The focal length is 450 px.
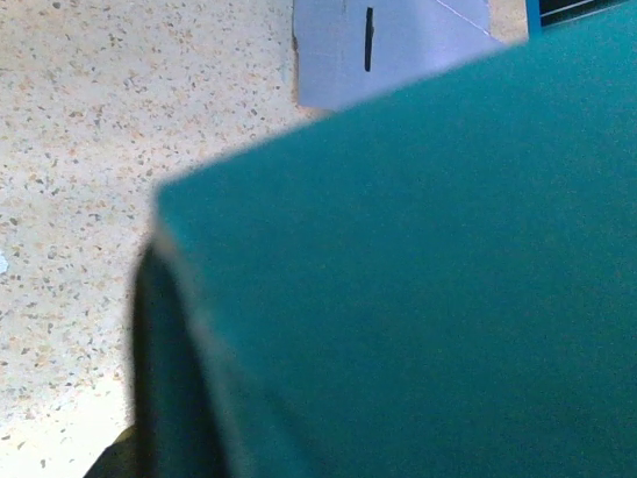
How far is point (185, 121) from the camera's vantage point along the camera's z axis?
25.4 centimetres

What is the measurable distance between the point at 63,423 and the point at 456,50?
43.4 cm

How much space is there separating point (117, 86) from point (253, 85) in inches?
3.54

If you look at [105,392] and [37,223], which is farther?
[105,392]

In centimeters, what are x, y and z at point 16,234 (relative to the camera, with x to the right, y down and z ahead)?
(-13.6, -0.2, 19.6)

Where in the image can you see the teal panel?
[426,282]

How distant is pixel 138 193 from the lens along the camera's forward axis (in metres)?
0.235

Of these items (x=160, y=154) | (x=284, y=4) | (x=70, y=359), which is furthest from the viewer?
(x=284, y=4)

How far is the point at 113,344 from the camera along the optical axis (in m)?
0.228

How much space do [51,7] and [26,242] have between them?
112 mm

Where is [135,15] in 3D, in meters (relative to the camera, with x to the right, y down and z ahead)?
(-0.098, -0.119, 0.232)

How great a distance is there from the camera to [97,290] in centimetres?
22.1

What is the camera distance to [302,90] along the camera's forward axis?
12.32 inches

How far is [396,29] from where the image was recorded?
1.210 feet

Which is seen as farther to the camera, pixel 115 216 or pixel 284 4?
pixel 284 4

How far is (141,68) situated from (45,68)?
4.8 centimetres

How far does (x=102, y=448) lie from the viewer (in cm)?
22.5

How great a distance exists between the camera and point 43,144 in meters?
0.202
